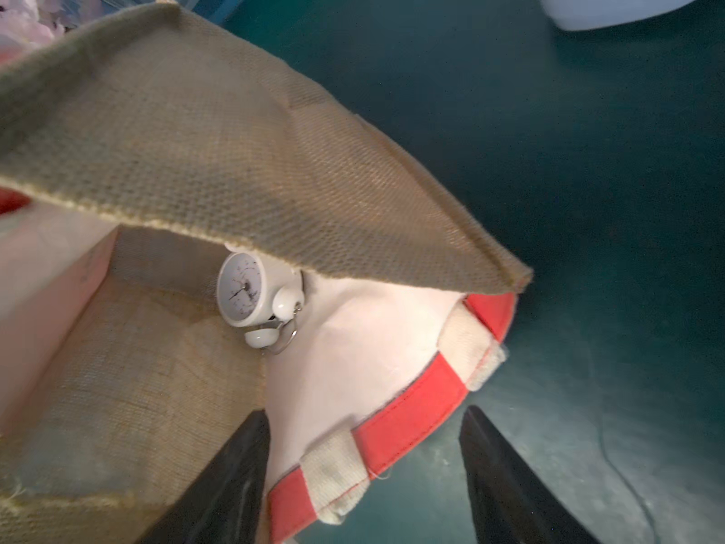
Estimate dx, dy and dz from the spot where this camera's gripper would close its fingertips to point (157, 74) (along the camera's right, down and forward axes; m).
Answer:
(-0.081, -0.123, 0.023)

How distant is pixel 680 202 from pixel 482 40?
0.176 m

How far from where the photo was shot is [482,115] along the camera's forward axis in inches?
9.41

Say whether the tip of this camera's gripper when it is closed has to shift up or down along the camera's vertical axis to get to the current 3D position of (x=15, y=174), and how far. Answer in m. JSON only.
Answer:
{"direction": "up", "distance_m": 0.069}

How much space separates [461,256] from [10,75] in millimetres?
157

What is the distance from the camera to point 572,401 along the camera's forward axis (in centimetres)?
18.7

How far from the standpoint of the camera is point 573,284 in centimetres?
19.3

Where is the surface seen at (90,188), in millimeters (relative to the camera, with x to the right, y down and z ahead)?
(-69, -20, 75)

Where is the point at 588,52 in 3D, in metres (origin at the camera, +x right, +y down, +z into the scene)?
(0.147, -0.134, 0.199)

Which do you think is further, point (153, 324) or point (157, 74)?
point (153, 324)

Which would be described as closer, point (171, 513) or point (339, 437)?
point (171, 513)

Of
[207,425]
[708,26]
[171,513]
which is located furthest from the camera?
[207,425]

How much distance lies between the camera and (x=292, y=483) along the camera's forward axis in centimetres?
21.6

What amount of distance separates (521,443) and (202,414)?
8.96 inches

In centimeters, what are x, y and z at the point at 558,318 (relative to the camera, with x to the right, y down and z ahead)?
(12.3, 2.7, 19.5)

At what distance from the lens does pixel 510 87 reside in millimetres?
228

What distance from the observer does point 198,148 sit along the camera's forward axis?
3.99 inches

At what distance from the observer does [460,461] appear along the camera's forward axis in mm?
223

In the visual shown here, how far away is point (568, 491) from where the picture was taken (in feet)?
0.603

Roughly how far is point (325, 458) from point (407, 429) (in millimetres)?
58

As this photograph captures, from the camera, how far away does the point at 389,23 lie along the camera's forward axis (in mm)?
313

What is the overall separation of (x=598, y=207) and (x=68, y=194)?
0.245 m

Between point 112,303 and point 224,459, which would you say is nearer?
point 224,459

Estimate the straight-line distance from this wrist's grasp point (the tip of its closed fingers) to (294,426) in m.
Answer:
0.168

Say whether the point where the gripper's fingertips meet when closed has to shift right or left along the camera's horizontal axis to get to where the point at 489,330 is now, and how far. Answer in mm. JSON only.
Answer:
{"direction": "right", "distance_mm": 71}

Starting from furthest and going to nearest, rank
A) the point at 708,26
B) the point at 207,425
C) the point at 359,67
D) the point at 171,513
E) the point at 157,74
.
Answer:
the point at 359,67 → the point at 207,425 → the point at 708,26 → the point at 157,74 → the point at 171,513

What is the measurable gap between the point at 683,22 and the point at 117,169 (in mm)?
284
